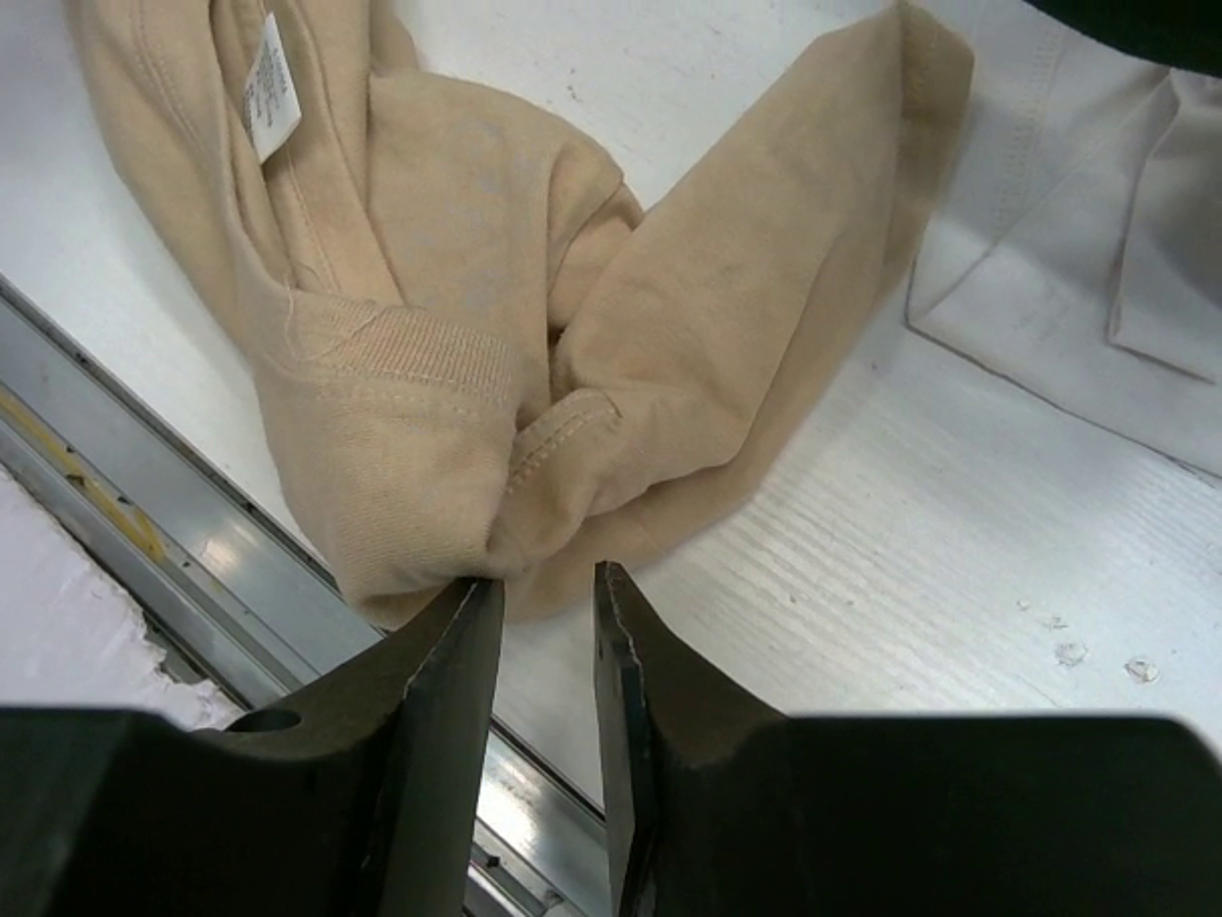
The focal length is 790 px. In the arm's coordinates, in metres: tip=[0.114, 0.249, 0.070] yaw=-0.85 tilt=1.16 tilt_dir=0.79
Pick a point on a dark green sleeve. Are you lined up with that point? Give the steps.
Dark green sleeve: pixel (1174, 35)
Spot straight below the gripper: (585, 617)
Error right in the image ≈ 0.099 m
Error up in the image ≈ 0.072 m
Image right, in the arm's axes = (cos(yaw), sin(yaw)) = (cos(-0.85), sin(-0.85)) = (0.660, -0.751)
Image up, in the arm's axes = (-sin(yaw), cos(yaw)) = (0.751, 0.660)
Move = error right × image right + error up × image up = 0.099 × (0.660, -0.751) + 0.072 × (0.751, 0.660) = (0.119, -0.027) m
Goal = tip + move = (0.114, 0.249) + (0.119, -0.027) = (0.233, 0.222) m
Length of the move = √(0.119² + (-0.027)²) = 0.122 m
Lined up (within 0.02 m)? 0.122 ≥ 0.02, so no
